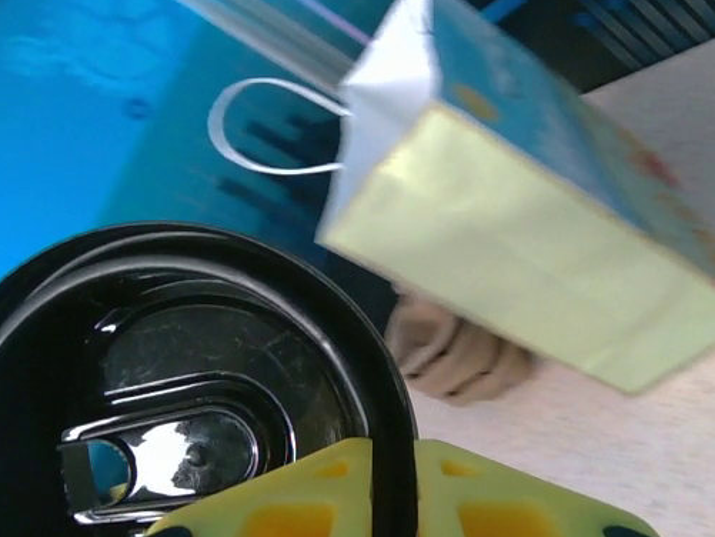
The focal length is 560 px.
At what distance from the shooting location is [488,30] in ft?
1.291

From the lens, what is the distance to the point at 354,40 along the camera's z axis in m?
0.725

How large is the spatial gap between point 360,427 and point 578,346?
1.022ft

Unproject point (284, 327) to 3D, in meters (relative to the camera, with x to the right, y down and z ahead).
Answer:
(-0.014, 0.012, 0.111)

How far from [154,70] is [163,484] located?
2.267ft

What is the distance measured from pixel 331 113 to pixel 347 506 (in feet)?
2.512

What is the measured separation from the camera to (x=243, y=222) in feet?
2.414

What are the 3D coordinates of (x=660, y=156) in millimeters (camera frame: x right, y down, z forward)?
(272, -101, 485)

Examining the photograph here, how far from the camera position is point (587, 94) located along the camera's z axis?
0.625m

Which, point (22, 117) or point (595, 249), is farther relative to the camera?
point (22, 117)

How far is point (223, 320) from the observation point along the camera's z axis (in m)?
0.114

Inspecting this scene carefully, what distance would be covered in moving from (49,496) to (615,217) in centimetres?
28.4

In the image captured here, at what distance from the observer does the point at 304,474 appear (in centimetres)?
7.7

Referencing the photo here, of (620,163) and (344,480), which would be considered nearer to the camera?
(344,480)

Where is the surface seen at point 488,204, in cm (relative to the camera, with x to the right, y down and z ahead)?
(7.0, -3.4, 29.4)

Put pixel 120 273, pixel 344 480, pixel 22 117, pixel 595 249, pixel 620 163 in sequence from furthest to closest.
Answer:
pixel 22 117 > pixel 620 163 > pixel 595 249 > pixel 120 273 > pixel 344 480

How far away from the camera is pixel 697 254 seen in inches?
13.60

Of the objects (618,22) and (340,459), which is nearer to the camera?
(340,459)

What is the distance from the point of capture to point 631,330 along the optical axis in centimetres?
35.5

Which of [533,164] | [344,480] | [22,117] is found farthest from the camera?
[22,117]

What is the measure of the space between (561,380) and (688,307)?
0.518 feet

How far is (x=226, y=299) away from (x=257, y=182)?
65.3 centimetres

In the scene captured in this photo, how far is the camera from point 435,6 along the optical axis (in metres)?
0.351
